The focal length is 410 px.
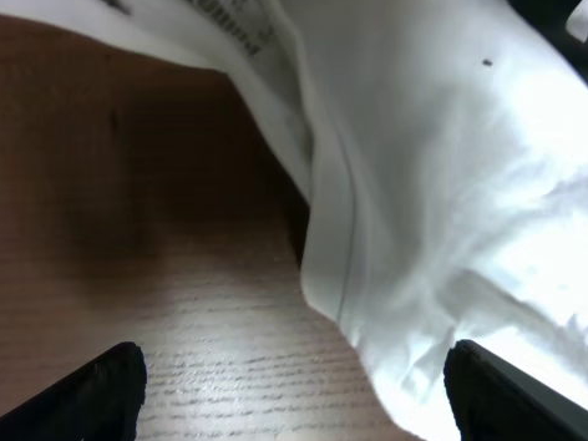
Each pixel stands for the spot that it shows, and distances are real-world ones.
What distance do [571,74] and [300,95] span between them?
83 millimetres

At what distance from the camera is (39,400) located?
0.065 m

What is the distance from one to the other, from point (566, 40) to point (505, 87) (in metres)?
0.024

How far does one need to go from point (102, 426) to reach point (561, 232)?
143 millimetres

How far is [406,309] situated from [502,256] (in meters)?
0.036

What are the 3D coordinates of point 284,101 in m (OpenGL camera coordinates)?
(-0.003, 0.037, -0.124)

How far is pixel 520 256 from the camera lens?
0.133 m

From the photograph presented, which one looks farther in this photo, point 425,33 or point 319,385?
point 319,385

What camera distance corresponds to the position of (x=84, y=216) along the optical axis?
0.400 ft

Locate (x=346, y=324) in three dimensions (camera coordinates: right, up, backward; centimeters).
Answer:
(1.8, -3.5, -13.6)

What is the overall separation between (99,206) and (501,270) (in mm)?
129

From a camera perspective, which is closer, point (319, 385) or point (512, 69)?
point (512, 69)

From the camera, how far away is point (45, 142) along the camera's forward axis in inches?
4.63

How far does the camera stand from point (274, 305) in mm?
134

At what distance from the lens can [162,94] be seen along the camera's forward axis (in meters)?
0.120

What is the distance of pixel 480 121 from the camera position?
0.123 metres

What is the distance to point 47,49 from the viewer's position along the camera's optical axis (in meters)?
0.114

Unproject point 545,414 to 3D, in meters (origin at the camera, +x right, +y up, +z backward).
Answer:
(0.038, -0.030, -0.061)

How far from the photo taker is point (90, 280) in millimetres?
125

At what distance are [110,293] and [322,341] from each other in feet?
0.231

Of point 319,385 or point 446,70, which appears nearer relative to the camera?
point 446,70
